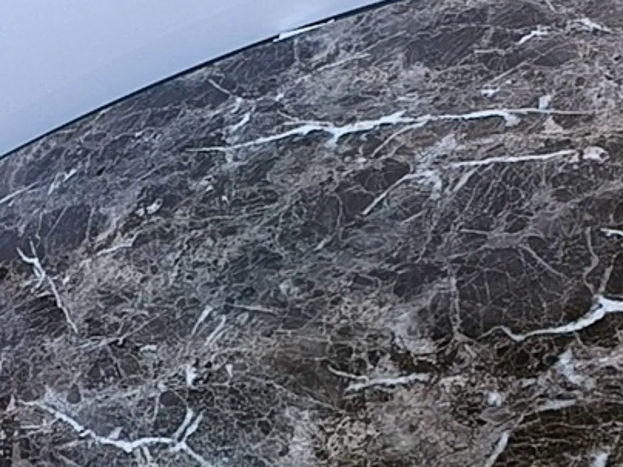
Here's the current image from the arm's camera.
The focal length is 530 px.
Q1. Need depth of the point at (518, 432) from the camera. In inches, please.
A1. 9.7

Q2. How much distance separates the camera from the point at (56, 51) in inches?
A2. 21.0

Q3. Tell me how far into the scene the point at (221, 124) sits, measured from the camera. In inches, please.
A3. 18.2

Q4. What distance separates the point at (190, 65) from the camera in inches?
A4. 22.0

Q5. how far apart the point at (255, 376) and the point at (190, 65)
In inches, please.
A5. 14.9

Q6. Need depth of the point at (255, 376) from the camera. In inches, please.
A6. 12.7

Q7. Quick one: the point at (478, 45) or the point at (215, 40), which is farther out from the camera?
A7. point at (215, 40)

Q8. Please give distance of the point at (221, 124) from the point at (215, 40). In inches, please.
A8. 5.1

